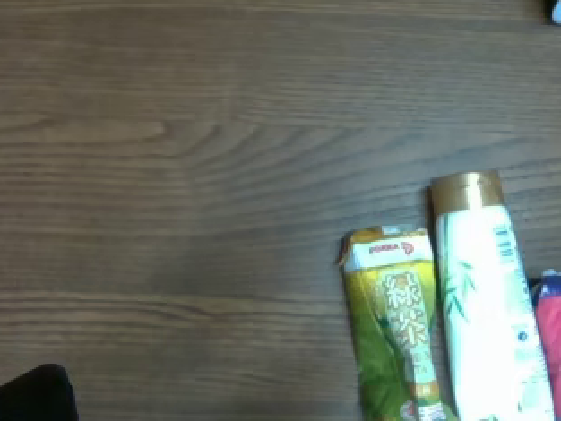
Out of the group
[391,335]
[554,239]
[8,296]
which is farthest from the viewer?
[8,296]

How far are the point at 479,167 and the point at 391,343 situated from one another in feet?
0.489

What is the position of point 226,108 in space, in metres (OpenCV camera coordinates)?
(-0.037, -0.075, 0.434)

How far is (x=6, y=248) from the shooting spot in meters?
0.433

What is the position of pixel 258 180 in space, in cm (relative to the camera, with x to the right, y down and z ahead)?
(-1.4, -2.2, 42.5)

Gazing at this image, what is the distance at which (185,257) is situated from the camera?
0.423 metres

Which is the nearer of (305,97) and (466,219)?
(466,219)

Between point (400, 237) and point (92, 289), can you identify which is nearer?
point (400, 237)

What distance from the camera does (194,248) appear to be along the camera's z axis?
0.423m

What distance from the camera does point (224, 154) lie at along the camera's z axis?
16.91 inches

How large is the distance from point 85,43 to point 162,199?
130 millimetres

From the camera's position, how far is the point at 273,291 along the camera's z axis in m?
0.415

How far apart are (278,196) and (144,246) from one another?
0.326 ft

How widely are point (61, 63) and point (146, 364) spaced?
0.224 meters

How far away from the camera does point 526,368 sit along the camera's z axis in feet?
1.155

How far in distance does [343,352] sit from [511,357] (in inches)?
4.50

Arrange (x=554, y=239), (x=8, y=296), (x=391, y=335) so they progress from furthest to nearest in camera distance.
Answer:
1. (x=8, y=296)
2. (x=554, y=239)
3. (x=391, y=335)

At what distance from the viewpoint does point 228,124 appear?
1.418 feet

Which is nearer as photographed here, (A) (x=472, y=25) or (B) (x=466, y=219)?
(B) (x=466, y=219)

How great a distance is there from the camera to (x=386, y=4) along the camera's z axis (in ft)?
1.426

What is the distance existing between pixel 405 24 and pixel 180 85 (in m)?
0.175

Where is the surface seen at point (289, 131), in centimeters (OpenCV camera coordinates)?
(0.8, -5.8, 42.8)

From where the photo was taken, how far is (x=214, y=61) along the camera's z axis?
1.440 feet
